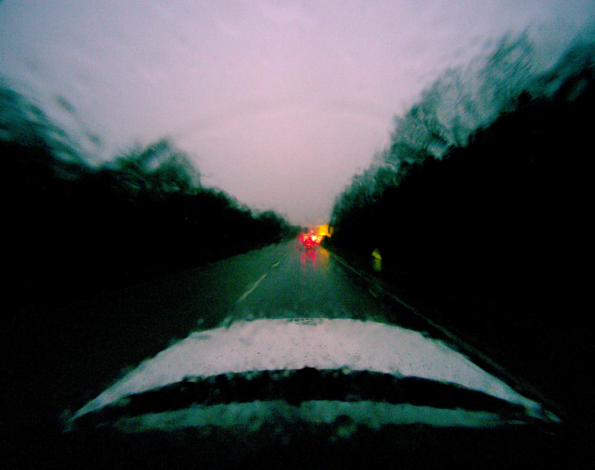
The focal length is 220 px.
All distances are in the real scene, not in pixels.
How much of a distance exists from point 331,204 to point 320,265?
15.7 metres

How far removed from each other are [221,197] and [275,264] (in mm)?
21236

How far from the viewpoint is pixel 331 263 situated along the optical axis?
188 ft

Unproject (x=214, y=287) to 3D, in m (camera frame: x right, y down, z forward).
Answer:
(-2.63, 1.59, 6.71)

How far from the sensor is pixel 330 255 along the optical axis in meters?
57.4

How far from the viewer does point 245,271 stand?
32.1 feet

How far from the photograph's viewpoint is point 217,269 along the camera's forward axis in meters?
10.3

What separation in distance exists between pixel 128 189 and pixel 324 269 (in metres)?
47.2

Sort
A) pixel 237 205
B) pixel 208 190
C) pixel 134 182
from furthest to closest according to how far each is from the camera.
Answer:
pixel 237 205, pixel 208 190, pixel 134 182

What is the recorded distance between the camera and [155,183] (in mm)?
16500

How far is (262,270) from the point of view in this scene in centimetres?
998

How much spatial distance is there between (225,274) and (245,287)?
9.58 ft

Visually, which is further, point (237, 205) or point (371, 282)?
point (237, 205)

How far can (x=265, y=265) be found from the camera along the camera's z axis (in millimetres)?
11547

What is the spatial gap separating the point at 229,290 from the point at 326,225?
171 feet

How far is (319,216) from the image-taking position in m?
57.7

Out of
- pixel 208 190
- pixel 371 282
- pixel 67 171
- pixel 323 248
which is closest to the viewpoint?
pixel 371 282

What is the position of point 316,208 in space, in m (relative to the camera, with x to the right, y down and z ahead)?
(3.81, -6.47, 57.41)

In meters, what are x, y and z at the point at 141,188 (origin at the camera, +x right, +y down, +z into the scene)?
(-10.85, -3.02, 15.09)

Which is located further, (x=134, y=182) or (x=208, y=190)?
(x=208, y=190)

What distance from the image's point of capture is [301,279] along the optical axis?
7639mm

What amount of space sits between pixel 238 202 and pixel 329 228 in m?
27.9
